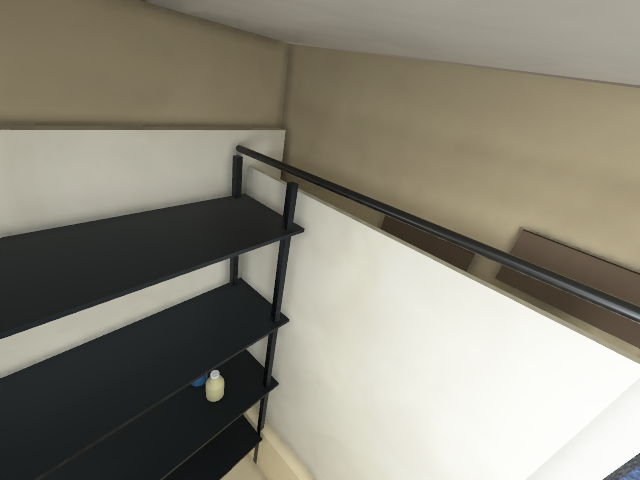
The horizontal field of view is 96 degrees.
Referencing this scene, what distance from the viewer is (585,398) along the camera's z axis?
68.1 centimetres

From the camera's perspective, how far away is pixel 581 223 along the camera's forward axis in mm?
785

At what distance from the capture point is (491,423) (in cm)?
85.5

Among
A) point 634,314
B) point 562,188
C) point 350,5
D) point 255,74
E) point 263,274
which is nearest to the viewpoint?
point 350,5

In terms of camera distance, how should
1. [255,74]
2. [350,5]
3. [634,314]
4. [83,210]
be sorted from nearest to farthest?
[350,5]
[634,314]
[83,210]
[255,74]

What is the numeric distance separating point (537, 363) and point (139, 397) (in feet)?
3.947

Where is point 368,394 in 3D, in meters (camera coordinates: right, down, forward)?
(0.196, 0.626, 1.175)

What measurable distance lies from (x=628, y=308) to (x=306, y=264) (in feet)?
3.029

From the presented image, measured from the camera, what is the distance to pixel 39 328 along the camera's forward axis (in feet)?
3.216

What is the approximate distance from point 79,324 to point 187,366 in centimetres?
42.2

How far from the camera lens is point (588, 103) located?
71.7 centimetres

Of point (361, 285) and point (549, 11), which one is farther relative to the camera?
point (361, 285)

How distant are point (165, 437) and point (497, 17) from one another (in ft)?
5.842

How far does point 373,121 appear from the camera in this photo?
3.619 feet

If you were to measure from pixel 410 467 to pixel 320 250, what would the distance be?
0.913m

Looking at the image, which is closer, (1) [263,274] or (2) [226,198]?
(2) [226,198]

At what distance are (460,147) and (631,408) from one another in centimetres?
85.8

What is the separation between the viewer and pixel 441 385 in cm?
93.4

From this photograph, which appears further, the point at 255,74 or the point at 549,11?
the point at 255,74

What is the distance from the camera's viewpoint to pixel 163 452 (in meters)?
1.273

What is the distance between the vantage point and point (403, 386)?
1.041 m

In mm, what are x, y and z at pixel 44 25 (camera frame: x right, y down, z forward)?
(-696, -542, 732)

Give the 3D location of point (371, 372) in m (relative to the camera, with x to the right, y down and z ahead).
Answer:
(0.201, 0.516, 1.130)
